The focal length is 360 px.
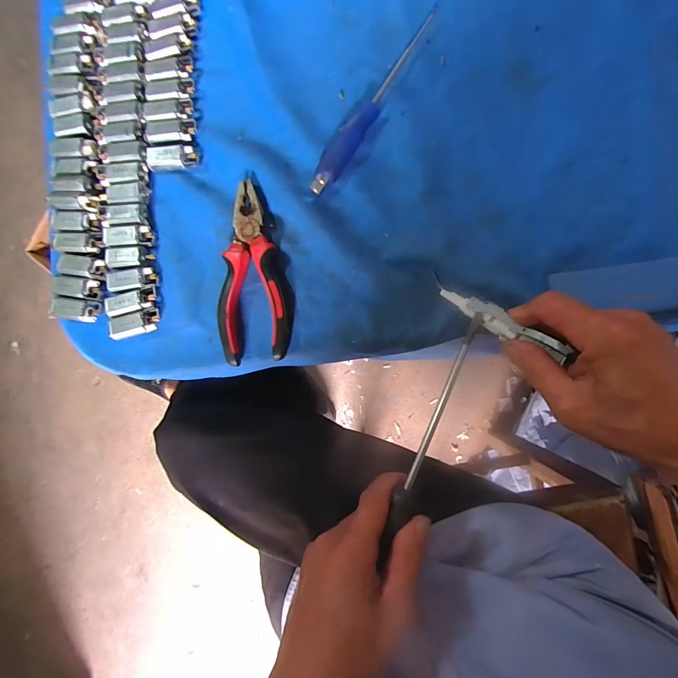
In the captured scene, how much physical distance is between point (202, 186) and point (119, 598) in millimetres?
1156

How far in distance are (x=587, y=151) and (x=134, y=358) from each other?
437 millimetres

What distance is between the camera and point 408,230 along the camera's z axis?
0.31 meters

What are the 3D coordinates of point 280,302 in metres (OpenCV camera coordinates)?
(-0.050, -0.031, 0.308)

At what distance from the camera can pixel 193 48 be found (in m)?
0.35

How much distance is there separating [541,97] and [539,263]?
146 mm

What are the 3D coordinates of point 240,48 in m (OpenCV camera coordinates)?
(-0.095, -0.278, 0.348)

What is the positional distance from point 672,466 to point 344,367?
30.10 inches

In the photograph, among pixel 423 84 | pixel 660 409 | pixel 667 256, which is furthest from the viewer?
pixel 423 84

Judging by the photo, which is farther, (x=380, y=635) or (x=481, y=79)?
(x=481, y=79)

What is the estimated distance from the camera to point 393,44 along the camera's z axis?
13.10 inches

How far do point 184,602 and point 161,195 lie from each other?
1.05m

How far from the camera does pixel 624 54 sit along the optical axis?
1.002 feet

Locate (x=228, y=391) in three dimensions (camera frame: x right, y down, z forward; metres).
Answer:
(-0.159, 0.075, 0.521)

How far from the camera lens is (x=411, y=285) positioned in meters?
0.31

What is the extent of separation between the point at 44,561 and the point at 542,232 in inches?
55.68

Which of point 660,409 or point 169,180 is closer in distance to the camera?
point 660,409

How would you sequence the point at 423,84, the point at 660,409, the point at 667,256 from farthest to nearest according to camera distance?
1. the point at 423,84
2. the point at 667,256
3. the point at 660,409

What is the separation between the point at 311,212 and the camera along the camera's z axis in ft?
1.05

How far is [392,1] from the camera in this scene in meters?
0.34

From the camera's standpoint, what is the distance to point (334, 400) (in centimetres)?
95.0

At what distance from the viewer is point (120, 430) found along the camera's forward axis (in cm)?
98.7
